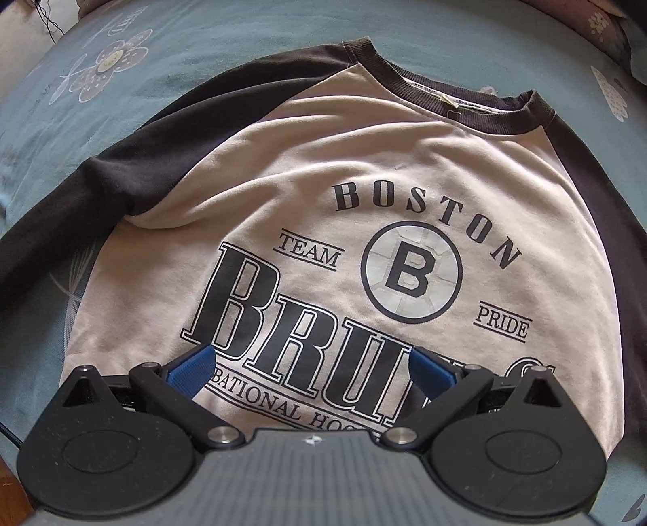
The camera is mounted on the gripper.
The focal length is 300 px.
[request] Where in the image can you see the soft cotton-like sweatshirt? If it isn't there, say "NOT_FOUND".
[reply] (308, 194)
[request] how far away is pixel (107, 98) from pixel (473, 307)
Write numbers in words.
[reply] seventeen inches
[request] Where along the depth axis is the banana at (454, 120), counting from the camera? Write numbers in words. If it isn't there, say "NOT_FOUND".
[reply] NOT_FOUND
